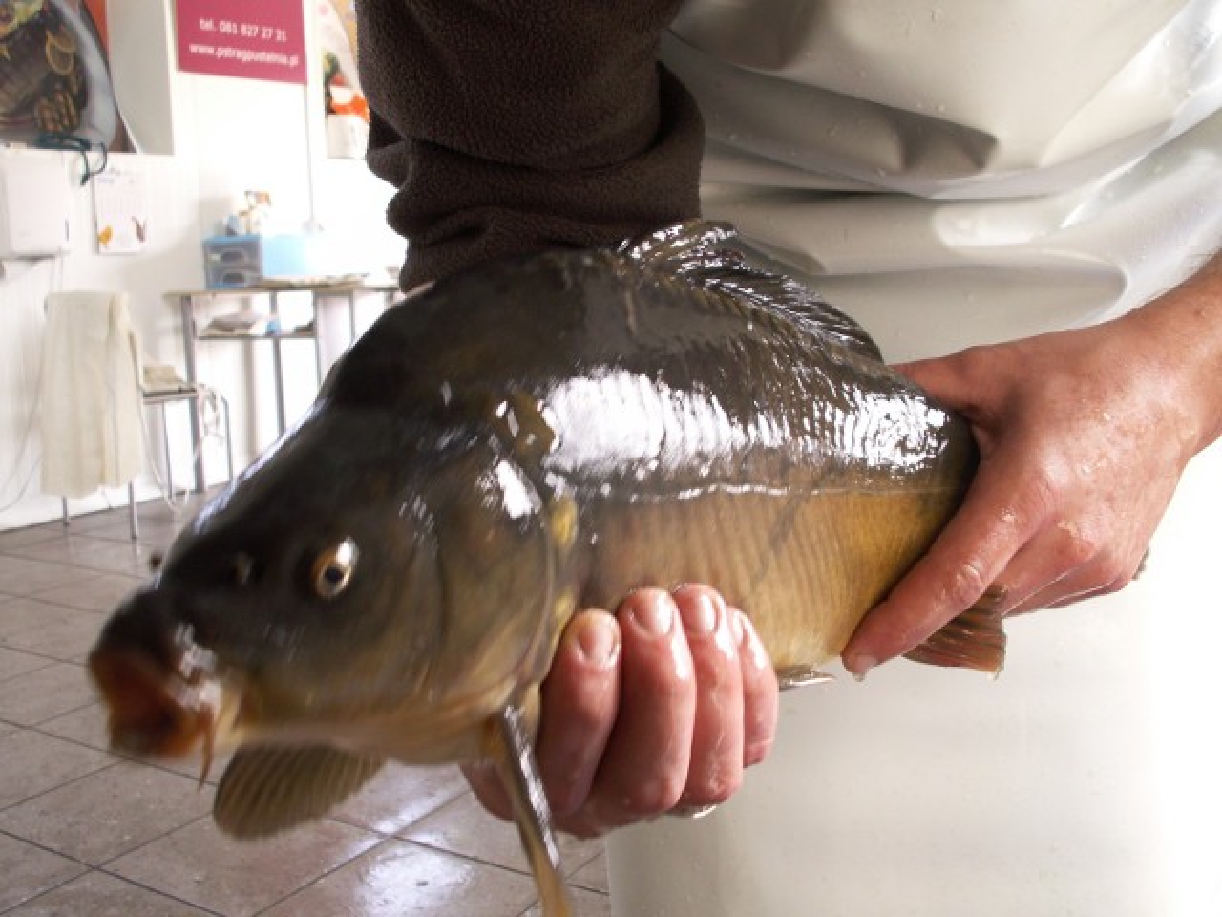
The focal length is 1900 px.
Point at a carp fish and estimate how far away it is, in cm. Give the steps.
Pixel: (533, 520)
Opposite edges: (105, 696), (892, 375)
Span in pixels = √((892 − 105)² + (696 − 375)²) = 850 px
Physical span ≈ 32.0 cm
Depth = focal length × physical span ÷ span in pixels = 1900 × 32.0 ÷ 850 = 71.5 cm
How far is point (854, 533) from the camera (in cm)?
86.4
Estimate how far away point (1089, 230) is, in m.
1.020
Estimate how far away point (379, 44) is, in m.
0.887
